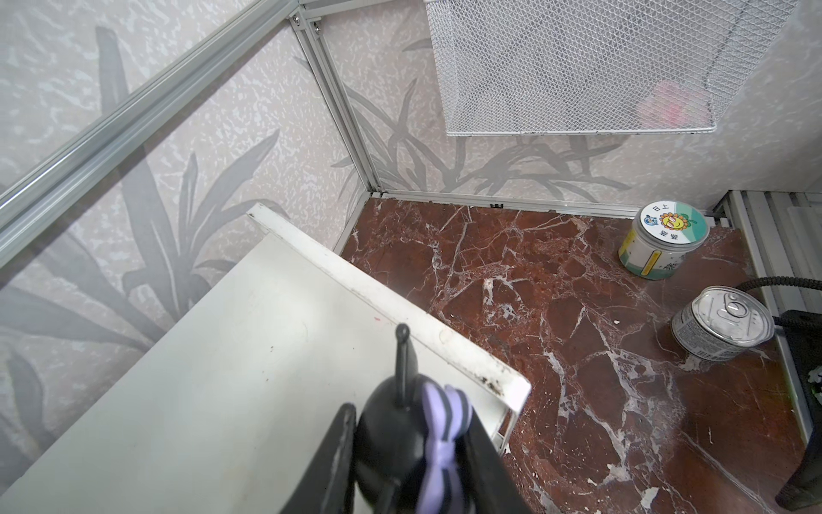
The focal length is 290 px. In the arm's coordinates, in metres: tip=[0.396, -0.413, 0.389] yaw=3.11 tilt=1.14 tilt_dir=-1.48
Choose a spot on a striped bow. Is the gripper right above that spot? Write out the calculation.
Striped bow: at (446, 407)
Going straight down, the gripper lands at: (407, 422)
Offset right in the picture ≈ 0.016 m
Offset up in the picture ≈ -0.001 m
Picture right, in the arm's axes = (cos(yaw), sin(yaw)) = (cos(3.11), sin(3.11)) = (-1.000, 0.032)
Picture up, in the arm's axes = (-sin(yaw), cos(yaw)) = (-0.032, -1.000)
Move = offset right × picture right + offset up × picture up = 0.016 × (-1.000, 0.032) + (-0.001) × (-0.032, -1.000) = (-0.016, 0.002) m
New position = tip + move = (0.396, -0.413) + (-0.016, 0.002) = (0.380, -0.411) m
Distance to move = √((-0.016)² + 0.002²) = 0.016 m
Lined up (within 0.02 m)? 0.016 < 0.02, so yes
